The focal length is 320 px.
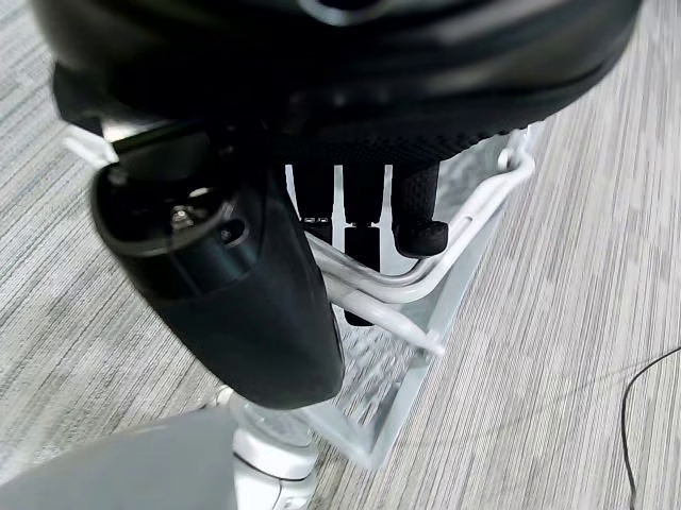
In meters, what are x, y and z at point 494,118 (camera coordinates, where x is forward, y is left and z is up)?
(0.060, -0.029, 0.028)

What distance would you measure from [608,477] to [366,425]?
0.54 m

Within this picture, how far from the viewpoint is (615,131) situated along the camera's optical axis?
1.02 m

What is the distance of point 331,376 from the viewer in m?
0.09

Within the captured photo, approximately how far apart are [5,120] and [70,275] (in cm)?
36.9

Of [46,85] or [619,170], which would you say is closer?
[46,85]

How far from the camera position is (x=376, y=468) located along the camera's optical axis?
1.894 ft

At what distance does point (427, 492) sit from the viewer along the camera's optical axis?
1.913ft

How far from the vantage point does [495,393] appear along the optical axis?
0.67 metres

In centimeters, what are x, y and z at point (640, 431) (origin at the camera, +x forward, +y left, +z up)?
(71.5, -67.7, -37.5)

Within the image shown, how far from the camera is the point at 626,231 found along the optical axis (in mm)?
898

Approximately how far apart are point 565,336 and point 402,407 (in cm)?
44.0

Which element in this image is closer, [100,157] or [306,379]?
[306,379]

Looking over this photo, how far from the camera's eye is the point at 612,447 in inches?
27.09

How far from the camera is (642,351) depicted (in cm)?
78.6

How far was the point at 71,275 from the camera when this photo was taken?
57.3 cm

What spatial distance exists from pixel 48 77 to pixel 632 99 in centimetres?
169.8

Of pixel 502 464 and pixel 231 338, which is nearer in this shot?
pixel 231 338

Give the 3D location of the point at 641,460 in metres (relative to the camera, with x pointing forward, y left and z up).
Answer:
(0.693, -0.662, -0.428)

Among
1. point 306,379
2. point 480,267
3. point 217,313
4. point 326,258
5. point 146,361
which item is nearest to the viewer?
point 217,313

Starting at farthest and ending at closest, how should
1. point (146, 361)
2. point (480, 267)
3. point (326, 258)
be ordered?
point (480, 267), point (146, 361), point (326, 258)

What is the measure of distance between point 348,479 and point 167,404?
337 millimetres

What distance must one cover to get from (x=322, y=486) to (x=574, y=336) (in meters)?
0.65
